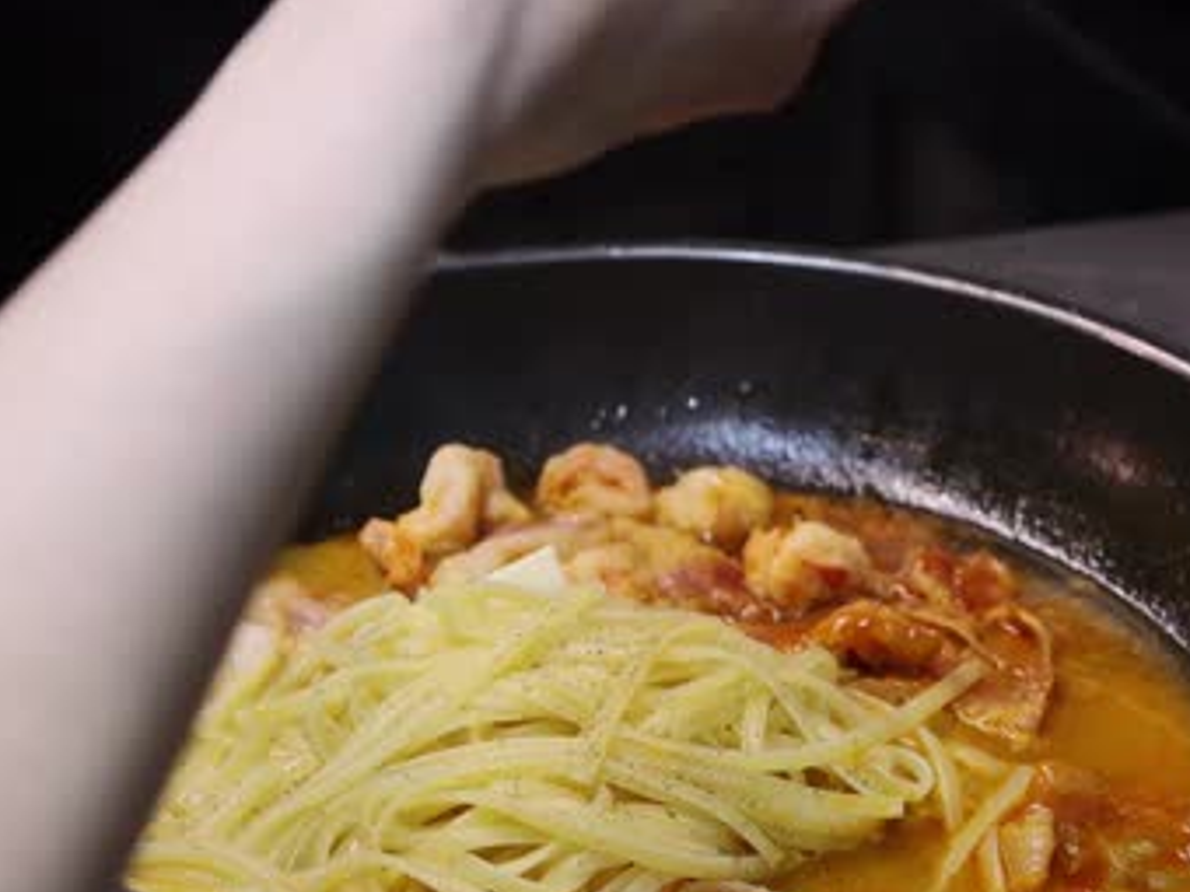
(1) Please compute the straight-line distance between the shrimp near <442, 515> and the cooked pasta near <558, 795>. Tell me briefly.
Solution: Best guess: 11.6 centimeters.
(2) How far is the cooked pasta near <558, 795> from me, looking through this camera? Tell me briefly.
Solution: About 71.1 centimeters from the camera.
